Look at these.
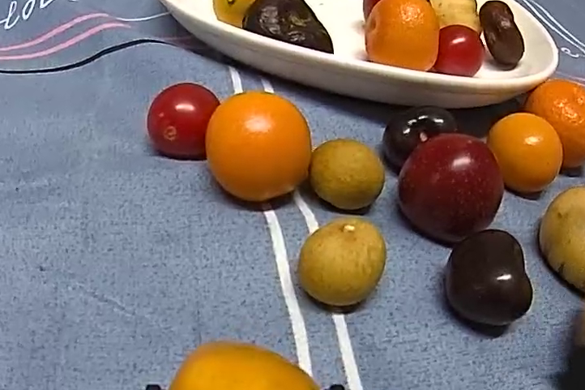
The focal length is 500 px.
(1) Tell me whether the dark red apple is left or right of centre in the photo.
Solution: right
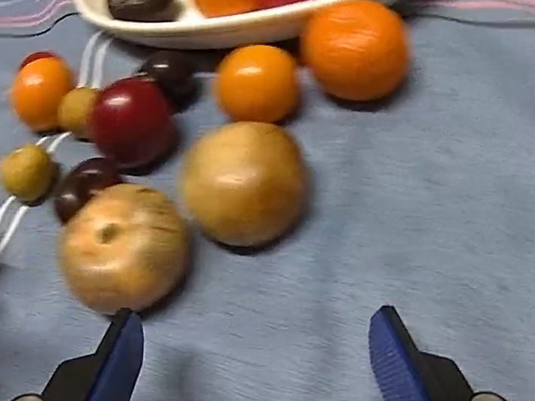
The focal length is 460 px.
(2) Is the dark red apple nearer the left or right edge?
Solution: left
